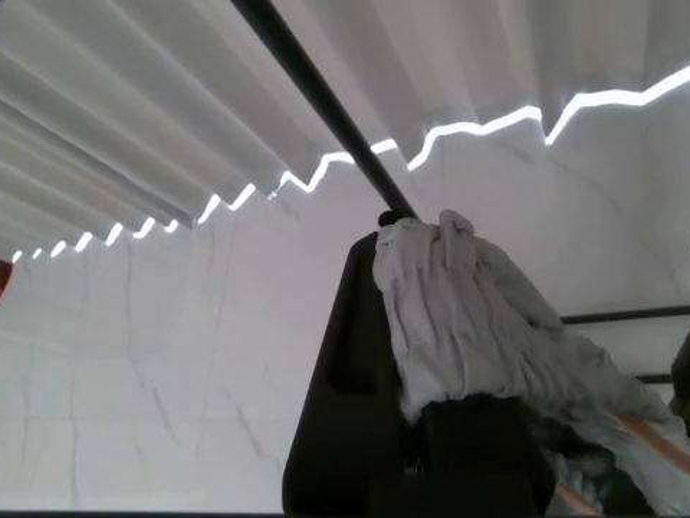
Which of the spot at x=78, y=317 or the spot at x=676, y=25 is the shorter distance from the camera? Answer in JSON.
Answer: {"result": "spot at x=676, y=25"}
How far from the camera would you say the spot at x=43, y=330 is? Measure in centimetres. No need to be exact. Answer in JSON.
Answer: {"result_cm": 200}
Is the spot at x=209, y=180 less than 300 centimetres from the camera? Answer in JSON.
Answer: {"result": true}
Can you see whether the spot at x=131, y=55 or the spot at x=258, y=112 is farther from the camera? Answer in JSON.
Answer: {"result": "spot at x=258, y=112"}
